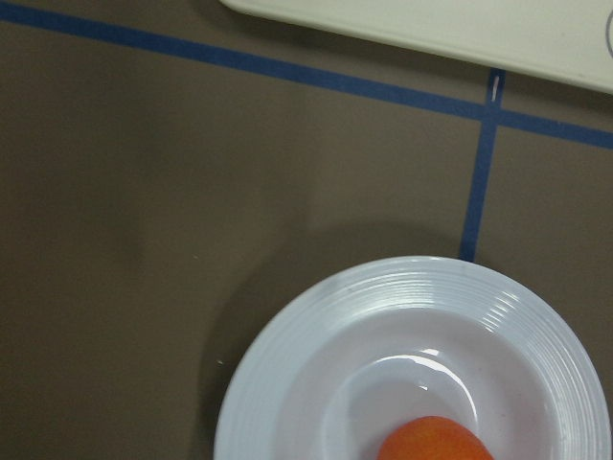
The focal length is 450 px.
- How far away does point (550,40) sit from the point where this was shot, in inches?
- Approximately 10.8 in.
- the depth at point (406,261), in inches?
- Approximately 9.3 in.
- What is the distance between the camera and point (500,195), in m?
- Approximately 0.277 m.
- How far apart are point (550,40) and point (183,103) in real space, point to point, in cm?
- Approximately 22.7 cm.
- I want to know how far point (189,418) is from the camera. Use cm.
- Approximately 26.4 cm.
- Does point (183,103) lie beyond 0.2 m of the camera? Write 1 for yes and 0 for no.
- 1
